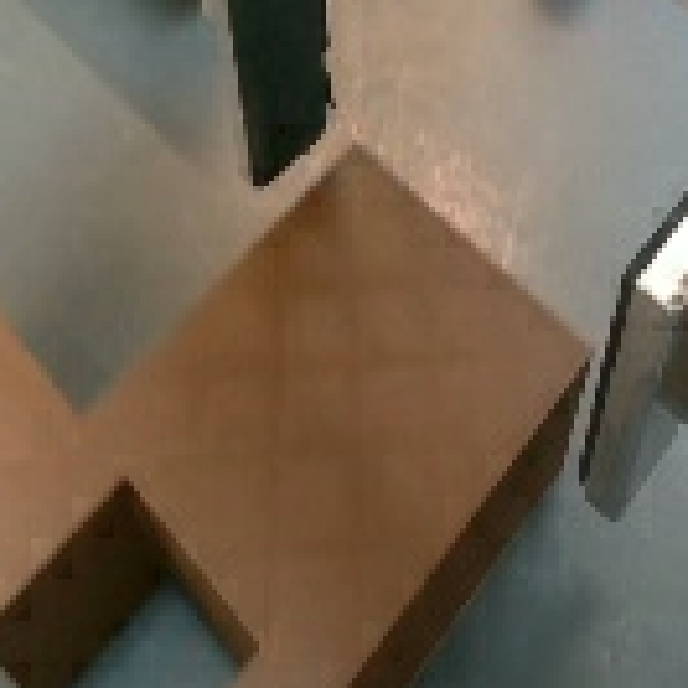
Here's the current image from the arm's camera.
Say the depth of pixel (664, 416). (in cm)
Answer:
about 12.3 centimeters
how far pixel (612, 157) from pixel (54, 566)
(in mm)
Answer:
about 152 millimeters
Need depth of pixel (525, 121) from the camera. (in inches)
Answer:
about 8.5 inches
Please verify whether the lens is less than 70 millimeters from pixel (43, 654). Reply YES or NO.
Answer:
NO
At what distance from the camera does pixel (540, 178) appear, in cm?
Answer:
about 20.6 centimeters
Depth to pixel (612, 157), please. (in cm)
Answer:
about 20.8 centimeters
